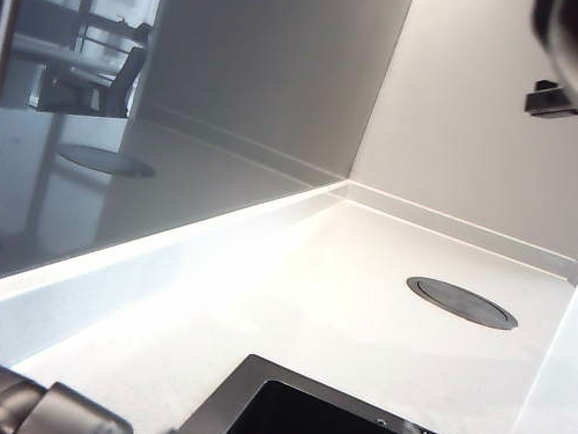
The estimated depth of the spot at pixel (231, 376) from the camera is 37.2 centimeters.
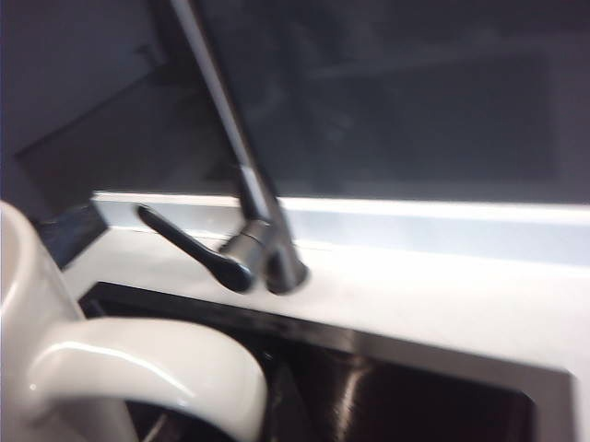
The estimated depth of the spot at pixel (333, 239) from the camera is 47.2 centimeters.
